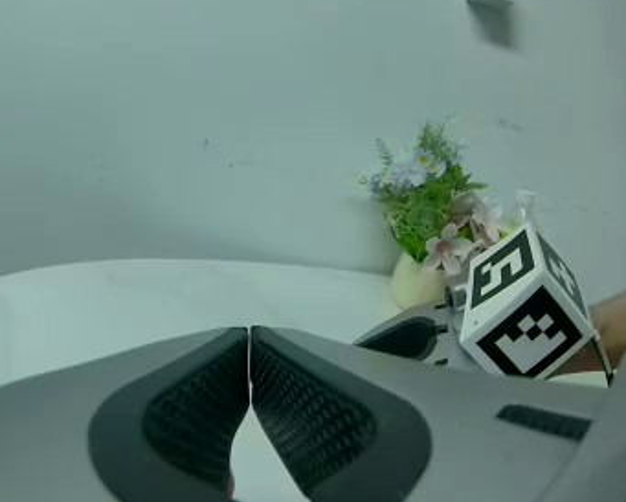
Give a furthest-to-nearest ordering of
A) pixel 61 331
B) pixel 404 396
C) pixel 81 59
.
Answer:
pixel 81 59, pixel 61 331, pixel 404 396

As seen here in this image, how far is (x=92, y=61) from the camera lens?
15.07 inches

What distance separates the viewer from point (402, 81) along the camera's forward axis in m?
0.444

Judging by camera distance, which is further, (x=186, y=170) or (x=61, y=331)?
(x=186, y=170)

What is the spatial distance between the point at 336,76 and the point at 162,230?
18.39 inches

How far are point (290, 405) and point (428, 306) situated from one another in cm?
22.8

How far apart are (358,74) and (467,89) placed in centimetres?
21.1

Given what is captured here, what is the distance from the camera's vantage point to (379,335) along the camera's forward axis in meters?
0.287

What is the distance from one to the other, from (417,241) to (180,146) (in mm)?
451

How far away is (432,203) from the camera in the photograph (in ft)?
1.279

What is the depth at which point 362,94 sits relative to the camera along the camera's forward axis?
45.1cm

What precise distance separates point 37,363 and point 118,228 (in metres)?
0.403

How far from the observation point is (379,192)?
0.455 m

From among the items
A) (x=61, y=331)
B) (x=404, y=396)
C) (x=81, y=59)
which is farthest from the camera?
(x=81, y=59)

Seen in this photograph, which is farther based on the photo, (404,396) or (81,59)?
(81,59)

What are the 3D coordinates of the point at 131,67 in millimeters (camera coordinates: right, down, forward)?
(-357, -364, 399)

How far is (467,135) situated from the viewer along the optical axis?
1.586ft

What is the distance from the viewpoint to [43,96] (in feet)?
1.299

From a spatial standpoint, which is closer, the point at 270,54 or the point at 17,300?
the point at 17,300

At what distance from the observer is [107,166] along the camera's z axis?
0.474m

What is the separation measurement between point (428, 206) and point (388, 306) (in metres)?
0.173

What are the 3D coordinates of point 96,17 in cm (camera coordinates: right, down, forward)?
(-45.2, -49.4, 34.3)

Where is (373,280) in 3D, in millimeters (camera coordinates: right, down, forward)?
(115, 57, 547)
